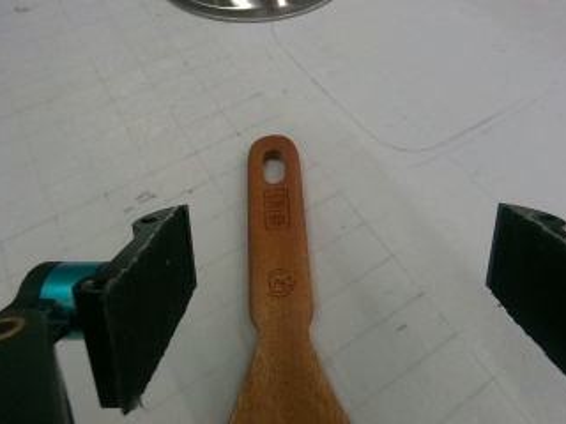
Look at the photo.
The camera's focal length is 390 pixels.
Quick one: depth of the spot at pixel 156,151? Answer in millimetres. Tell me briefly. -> Roughly 198mm from the viewpoint.
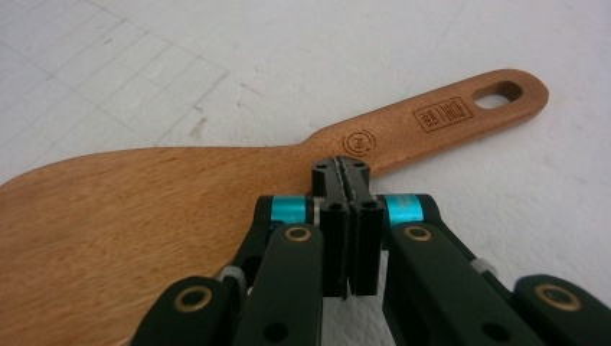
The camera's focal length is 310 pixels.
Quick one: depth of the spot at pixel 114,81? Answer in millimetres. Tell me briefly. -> Roughly 150mm from the viewpoint.
